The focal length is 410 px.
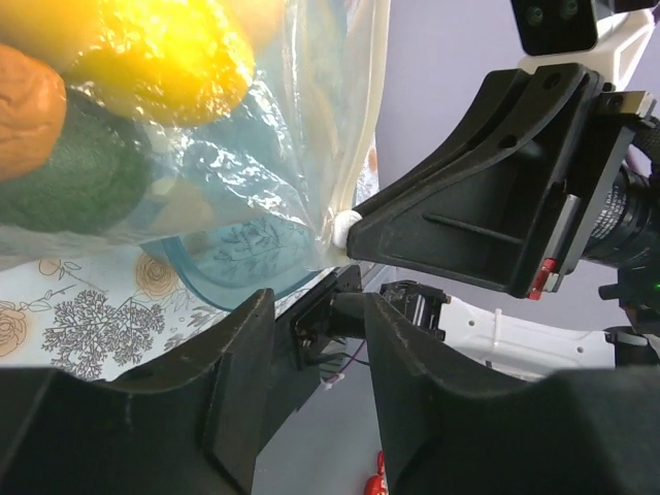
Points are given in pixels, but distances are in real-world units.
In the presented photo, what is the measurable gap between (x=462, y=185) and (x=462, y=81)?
0.56 metres

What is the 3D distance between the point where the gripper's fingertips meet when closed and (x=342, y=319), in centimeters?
38.4

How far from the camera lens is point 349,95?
14.2 centimetres

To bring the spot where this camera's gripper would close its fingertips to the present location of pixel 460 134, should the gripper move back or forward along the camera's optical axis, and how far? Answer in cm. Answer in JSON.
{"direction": "forward", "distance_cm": 4.2}

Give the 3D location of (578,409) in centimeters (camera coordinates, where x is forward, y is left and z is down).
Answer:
(3.2, -2.1, 1.3)

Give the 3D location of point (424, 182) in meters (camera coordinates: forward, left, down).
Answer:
(0.170, -0.043, -0.029)

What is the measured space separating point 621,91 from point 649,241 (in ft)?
0.31

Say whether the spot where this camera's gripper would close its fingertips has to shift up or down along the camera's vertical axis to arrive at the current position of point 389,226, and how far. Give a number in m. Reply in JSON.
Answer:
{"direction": "up", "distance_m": 0.028}

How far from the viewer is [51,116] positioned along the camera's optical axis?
96 mm

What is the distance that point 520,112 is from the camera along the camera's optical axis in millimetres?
173

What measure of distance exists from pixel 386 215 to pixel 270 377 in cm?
32.2

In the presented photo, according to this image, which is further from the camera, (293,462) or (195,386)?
(293,462)

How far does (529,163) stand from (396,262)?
7.4 centimetres

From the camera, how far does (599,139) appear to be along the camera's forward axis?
0.552 feet

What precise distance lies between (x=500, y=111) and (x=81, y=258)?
0.808 ft

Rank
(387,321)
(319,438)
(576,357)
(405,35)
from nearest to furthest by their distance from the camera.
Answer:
(387,321) → (576,357) → (319,438) → (405,35)

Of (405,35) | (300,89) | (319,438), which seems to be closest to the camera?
(300,89)

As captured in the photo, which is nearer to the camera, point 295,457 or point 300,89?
point 300,89

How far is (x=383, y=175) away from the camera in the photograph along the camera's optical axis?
759 mm

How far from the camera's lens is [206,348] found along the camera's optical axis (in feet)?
0.29

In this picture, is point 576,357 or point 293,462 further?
point 293,462

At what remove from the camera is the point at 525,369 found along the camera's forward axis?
44.8cm

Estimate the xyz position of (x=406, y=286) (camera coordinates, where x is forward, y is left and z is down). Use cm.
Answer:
(48.8, -10.2, 4.2)

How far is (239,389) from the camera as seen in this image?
0.09 m

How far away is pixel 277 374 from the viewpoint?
44.6 cm

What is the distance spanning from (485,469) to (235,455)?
0.06 metres

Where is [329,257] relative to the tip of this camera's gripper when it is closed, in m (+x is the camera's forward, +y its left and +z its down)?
(0.017, -0.004, -0.016)
